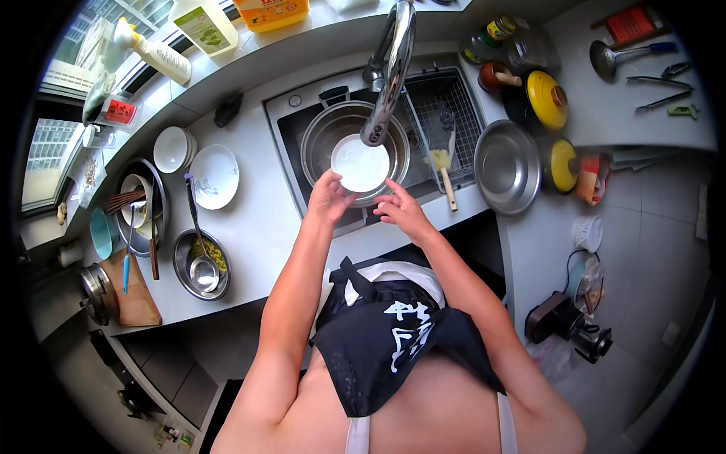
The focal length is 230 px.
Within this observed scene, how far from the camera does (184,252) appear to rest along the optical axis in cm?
55.3

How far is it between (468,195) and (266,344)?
649 millimetres

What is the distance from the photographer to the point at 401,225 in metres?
0.448

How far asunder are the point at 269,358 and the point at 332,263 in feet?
1.132

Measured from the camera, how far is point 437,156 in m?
0.733

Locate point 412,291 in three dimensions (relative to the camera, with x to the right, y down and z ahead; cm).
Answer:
(7.9, 13.9, 42.3)

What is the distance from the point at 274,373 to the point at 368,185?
1.328 feet

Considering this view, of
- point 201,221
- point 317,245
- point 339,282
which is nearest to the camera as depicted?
point 317,245

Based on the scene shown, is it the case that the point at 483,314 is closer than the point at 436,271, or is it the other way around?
the point at 483,314

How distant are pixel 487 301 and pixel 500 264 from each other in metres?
0.625

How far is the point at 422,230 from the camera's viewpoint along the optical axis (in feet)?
1.432

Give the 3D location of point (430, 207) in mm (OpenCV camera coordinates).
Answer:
(179, -30, 681)

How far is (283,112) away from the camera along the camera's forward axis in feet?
1.900

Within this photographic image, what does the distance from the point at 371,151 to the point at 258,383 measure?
47.8 cm

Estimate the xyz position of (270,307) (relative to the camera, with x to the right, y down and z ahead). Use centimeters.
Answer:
(-16.8, 15.0, 34.4)

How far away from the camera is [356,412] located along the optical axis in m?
0.166

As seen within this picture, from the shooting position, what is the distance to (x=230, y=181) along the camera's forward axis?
1.803 feet

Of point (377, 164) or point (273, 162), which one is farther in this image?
point (273, 162)

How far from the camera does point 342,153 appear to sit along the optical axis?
505mm

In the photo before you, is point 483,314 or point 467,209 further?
point 467,209

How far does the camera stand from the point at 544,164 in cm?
61.1

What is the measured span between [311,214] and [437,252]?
0.830ft

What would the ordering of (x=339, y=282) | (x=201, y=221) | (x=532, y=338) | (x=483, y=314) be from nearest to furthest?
(x=483, y=314) < (x=339, y=282) < (x=201, y=221) < (x=532, y=338)
